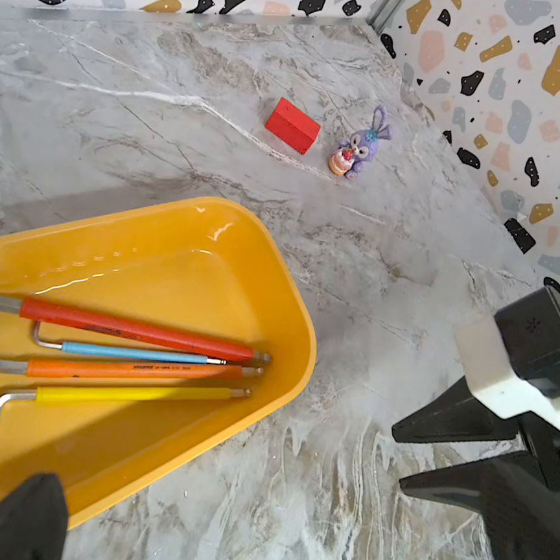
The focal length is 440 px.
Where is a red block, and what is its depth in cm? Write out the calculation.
Position in the image: (292, 126)
Edges: (273, 112), (314, 141)
Apparent span = √((314 − 273)² + (141 − 112)²) = 50 px
Real span ≈ 5.6 cm
Depth = focal length × real span ÷ apparent span = 440 × 5.6 ÷ 50 = 49.3 cm
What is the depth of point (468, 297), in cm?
55.0
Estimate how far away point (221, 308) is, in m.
0.38
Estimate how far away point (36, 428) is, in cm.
28.6
